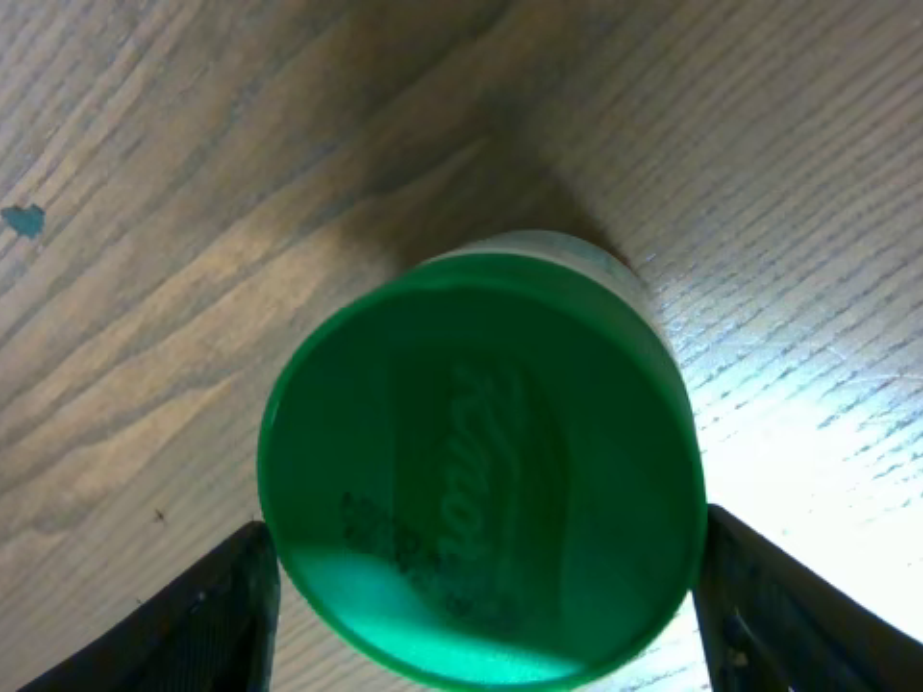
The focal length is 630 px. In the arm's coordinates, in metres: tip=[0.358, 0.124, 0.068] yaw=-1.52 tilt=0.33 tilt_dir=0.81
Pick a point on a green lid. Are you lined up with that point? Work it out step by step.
Green lid: at (483, 477)
Going straight down, the gripper lands at: (469, 572)
Error right in the picture ≈ 0.004 m
Error up in the picture ≈ 0.019 m
Picture right, in the arm's axes = (cos(yaw), sin(yaw)) = (cos(-1.52), sin(-1.52)) = (0.051, -0.999)
Picture up, in the arm's axes = (-sin(yaw), cos(yaw)) = (0.999, 0.051)
Move = error right × picture right + error up × picture up = 0.004 × (0.051, -0.999) + 0.019 × (0.999, 0.051) = (0.019, -0.003) m
Goal = tip + move = (0.358, 0.124) + (0.019, -0.003) = (0.377, 0.121) m
Length of the move = √(0.019² + (-0.003)²) = 0.019 m
Lined up (within 0.02 m)? 0.019 < 0.02, so yes
